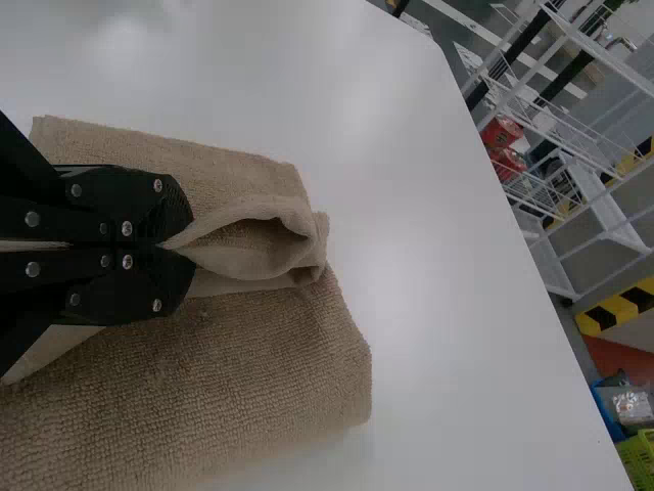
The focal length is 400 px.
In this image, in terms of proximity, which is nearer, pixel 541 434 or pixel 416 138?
pixel 541 434

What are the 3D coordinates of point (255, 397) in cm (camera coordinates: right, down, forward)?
(-3.9, 7.9, 20.6)

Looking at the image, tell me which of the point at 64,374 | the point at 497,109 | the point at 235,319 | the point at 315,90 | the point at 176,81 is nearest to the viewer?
the point at 64,374

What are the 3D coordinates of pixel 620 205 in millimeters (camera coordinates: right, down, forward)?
(1407, -185, 1941)

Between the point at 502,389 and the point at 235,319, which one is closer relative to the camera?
the point at 235,319

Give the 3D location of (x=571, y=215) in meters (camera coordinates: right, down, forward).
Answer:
(1.052, -0.122, 1.751)

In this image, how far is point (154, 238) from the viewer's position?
0.15 m

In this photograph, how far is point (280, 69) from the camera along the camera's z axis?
477 mm

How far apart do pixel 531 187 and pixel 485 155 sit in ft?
5.03

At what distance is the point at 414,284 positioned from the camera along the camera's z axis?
1.164 ft

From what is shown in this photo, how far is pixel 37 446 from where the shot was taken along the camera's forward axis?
0.16m

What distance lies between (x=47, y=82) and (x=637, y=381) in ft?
8.33

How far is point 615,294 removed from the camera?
1882 millimetres

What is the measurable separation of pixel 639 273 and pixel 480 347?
1929mm

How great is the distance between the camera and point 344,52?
0.59 metres

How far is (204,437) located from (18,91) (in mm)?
272

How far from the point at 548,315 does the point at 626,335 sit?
6.805ft

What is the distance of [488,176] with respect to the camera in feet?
1.85

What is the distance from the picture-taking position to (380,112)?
53.1cm

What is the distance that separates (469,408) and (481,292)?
12.9 centimetres

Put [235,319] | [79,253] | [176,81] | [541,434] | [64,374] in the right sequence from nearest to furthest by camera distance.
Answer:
[79,253], [64,374], [235,319], [541,434], [176,81]

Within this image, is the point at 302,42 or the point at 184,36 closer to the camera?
the point at 184,36

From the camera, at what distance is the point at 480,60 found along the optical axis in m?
4.27
